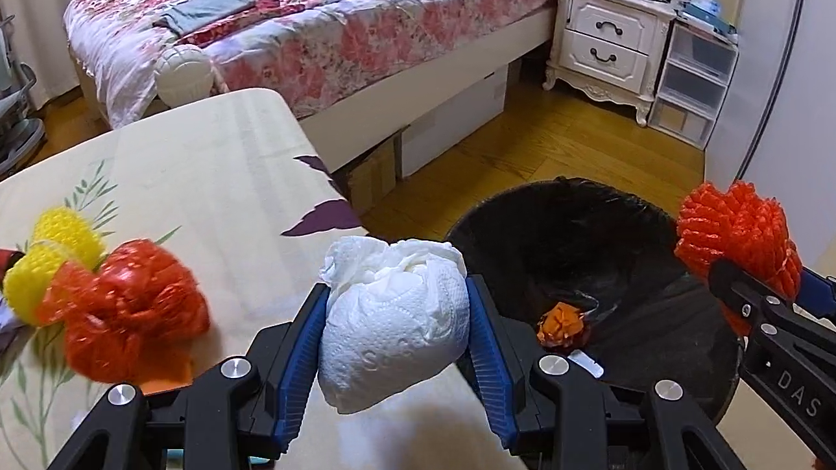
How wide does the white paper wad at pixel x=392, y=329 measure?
37 millimetres
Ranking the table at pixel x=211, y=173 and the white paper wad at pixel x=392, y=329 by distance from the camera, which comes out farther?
the table
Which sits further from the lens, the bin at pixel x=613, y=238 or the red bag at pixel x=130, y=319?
the bin
